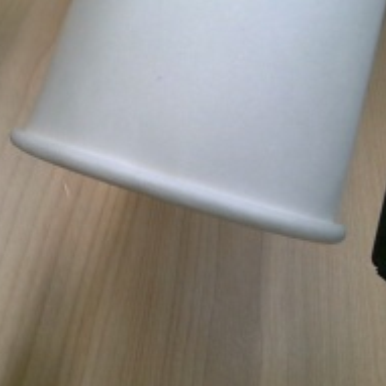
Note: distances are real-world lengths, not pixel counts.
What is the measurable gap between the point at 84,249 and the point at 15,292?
1.23 inches

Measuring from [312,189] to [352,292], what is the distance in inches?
6.26

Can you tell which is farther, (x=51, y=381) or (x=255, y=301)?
(x=255, y=301)

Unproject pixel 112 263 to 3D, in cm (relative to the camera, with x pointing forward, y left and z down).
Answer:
(17.4, 3.3, 2.8)

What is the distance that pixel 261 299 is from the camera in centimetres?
19.0

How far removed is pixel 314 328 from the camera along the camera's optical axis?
0.630 feet

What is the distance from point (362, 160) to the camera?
9.86 inches

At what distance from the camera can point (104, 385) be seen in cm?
15.3

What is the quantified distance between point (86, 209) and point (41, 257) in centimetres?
2.8

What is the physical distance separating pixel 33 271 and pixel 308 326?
0.374ft

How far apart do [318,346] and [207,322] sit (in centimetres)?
4.7

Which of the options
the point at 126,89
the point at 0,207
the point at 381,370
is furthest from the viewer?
the point at 381,370

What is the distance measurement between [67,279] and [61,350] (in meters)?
0.026

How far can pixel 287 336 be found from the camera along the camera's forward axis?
186 millimetres

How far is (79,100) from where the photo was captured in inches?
2.37

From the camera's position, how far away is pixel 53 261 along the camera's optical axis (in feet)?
0.545

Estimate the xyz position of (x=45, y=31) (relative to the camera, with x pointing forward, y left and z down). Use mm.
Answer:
(221, 78, -87)

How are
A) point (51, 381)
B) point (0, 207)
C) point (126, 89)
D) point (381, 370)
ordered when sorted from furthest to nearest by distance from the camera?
1. point (381, 370)
2. point (0, 207)
3. point (51, 381)
4. point (126, 89)

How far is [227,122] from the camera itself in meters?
0.059

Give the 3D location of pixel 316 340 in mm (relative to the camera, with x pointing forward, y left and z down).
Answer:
(190, -49, 60)

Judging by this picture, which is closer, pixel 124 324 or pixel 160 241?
pixel 124 324

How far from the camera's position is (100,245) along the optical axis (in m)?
0.176

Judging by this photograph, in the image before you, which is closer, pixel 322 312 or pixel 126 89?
pixel 126 89
